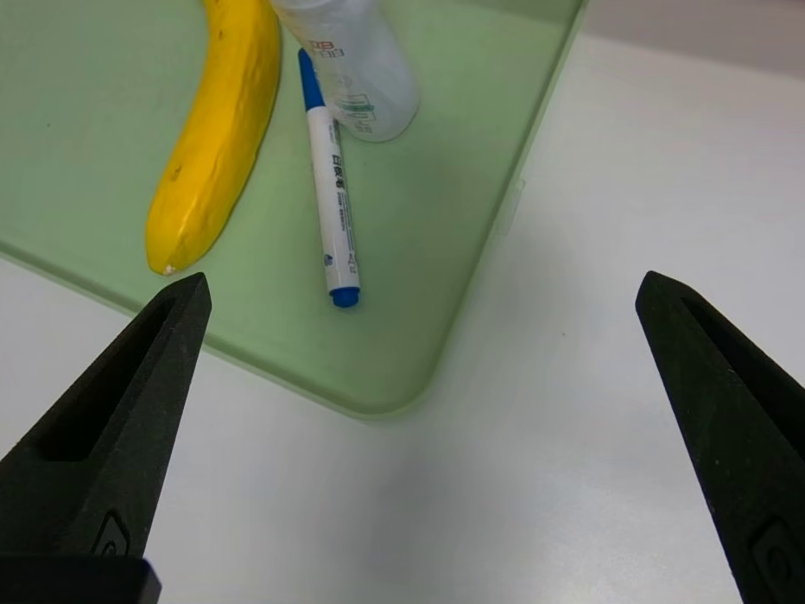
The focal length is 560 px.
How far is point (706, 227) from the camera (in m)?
0.26
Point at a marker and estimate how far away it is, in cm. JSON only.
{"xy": [332, 200], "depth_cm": 28.7}
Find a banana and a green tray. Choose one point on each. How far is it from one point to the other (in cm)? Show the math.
Banana: at (213, 156), depth ≈ 28.5 cm
Green tray: at (44, 130), depth ≈ 35.4 cm
Difference across the image ≈ 13.3 cm
Depth difference = 35.4 - 28.5 = 6.9 cm
Straight-line distance = √(difference across the image² + depth difference²) = √(13.3² + 6.9²) = 15.0 cm
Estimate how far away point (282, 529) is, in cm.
28.4
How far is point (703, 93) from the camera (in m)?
0.27
